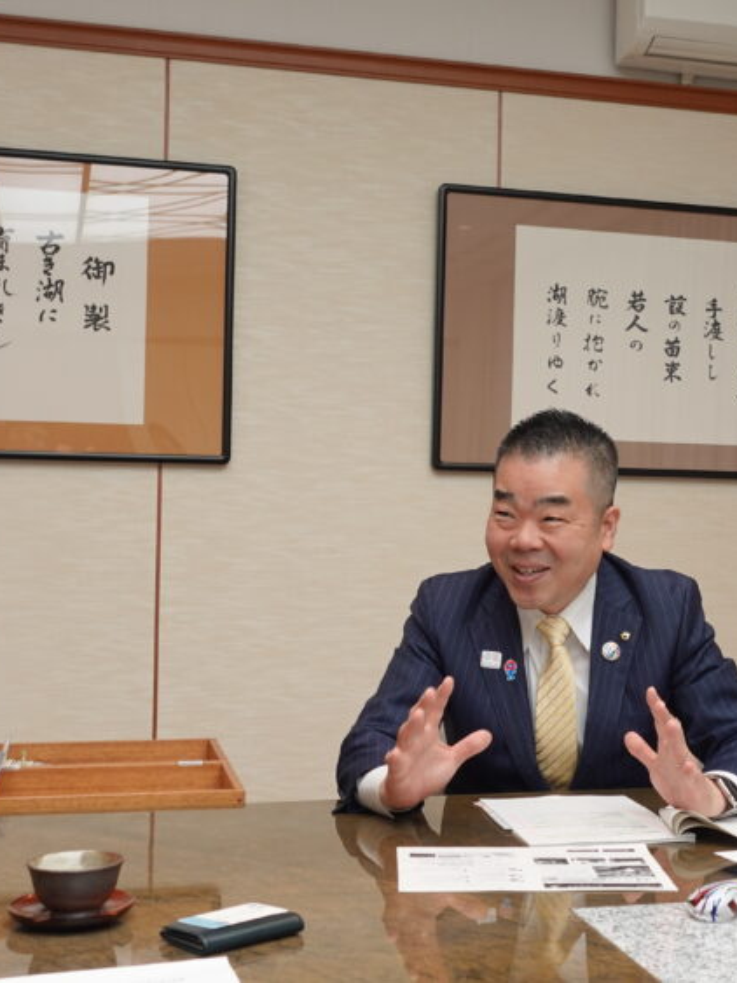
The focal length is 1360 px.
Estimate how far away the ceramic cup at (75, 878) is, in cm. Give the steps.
Edge pixels: (27, 866), (123, 866)
True size ≈ 9.5 cm
Size in pixels = 123 - 27 = 96 px
Distance from the camera = focal length × true size / size in pixels = 1360 × 9.5 / 96 = 134.6 cm
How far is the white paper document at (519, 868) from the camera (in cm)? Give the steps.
Edge pixels: (396, 870), (663, 868)
True size ≈ 31.3 cm
Size in pixels = √((663 - 396)² + (870 - 868)²) = 267 px
Distance from the camera = focal length × true size / size in pixels = 1360 × 31.3 / 267 = 159.4 cm
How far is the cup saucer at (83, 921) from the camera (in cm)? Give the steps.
Edge pixels: (7, 912), (132, 908)
True size ≈ 12.4 cm
Size in pixels = √((132 - 7)² + (912 - 908)²) = 125 px
Distance from the camera = focal length × true size / size in pixels = 1360 × 12.4 / 125 = 134.9 cm
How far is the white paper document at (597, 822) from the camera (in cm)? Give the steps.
Edge pixels: (476, 804), (691, 840)
True size ≈ 29.6 cm
Size in pixels = √((691 - 476)² + (840 - 804)²) = 218 px
Distance from the camera = focal length × true size / size in pixels = 1360 × 29.6 / 218 = 184.7 cm
